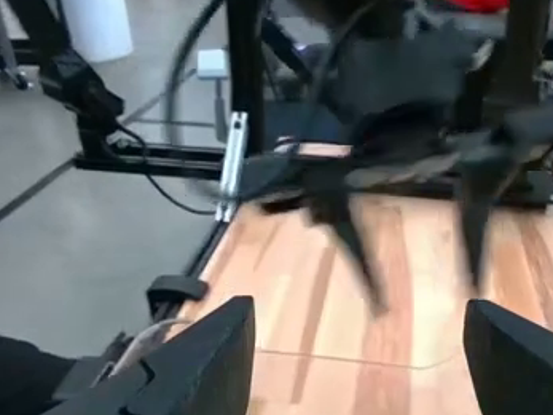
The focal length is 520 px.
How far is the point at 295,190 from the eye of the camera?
297 millimetres

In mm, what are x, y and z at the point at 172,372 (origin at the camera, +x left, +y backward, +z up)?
(14, -72, -23)

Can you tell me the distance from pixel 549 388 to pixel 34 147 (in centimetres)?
338.8

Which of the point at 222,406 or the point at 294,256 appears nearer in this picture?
the point at 222,406

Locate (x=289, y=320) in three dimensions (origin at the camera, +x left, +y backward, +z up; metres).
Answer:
(-0.014, -0.512, -0.112)

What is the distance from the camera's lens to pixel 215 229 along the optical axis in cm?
66.8

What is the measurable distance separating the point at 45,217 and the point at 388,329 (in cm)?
223.0

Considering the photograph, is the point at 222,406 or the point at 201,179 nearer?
the point at 222,406

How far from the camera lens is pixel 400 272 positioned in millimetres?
573

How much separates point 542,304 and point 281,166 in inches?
14.84

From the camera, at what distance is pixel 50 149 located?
10.129 ft

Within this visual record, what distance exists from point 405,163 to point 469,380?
0.805 ft

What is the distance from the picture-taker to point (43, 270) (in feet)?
6.713

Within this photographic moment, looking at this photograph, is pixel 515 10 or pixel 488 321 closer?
pixel 488 321

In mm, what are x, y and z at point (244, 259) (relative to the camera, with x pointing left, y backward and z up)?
(36, -607, -61)

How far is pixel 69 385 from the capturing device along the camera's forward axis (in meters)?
0.379

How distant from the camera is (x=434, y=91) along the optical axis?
0.247 m

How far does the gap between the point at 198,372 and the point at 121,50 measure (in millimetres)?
4624

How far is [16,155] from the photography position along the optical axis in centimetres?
303.0

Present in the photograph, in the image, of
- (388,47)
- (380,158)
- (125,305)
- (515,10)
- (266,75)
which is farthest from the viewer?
(125,305)

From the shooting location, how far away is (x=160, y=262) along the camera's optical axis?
6.746 ft

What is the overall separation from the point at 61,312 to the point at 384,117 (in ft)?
5.850

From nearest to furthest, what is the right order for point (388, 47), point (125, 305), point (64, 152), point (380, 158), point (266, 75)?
point (388, 47) < point (380, 158) < point (266, 75) < point (125, 305) < point (64, 152)
